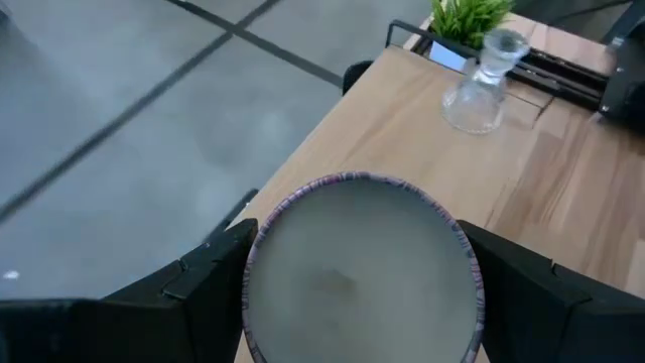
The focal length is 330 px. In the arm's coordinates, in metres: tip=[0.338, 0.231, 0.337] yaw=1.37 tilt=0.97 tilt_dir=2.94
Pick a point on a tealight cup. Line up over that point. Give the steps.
Tealight cup: pixel (359, 272)
Where the gripper would land: (354, 241)
Offset right in the image ≈ -0.002 m
Offset up in the image ≈ -0.018 m
Image right, in the arm's axes = (cos(yaw), sin(yaw)) = (cos(1.37), sin(1.37)) = (0.199, 0.980)
Image up, in the arm's axes = (-sin(yaw), cos(yaw)) = (-0.980, 0.199)
Move = offset right · image right + offset up · image up = -0.002 · (0.199, 0.980) + (-0.018) · (-0.980, 0.199) = (0.017, -0.006) m
Goal = tip + move = (0.338, 0.231) + (0.017, -0.006) = (0.355, 0.225) m
Distance to move = √(0.017² + (-0.006)²) = 0.018 m
Already lined up (within 0.02 m)? 0.018 < 0.02, so yes
